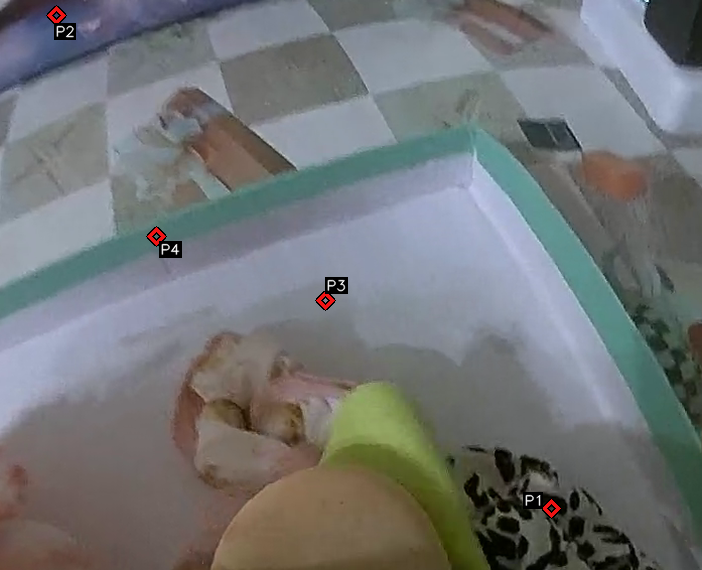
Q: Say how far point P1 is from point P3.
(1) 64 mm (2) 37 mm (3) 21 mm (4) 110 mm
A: (4)
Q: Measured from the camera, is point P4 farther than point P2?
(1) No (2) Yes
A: (1)
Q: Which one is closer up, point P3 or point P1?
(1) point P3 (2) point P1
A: (2)
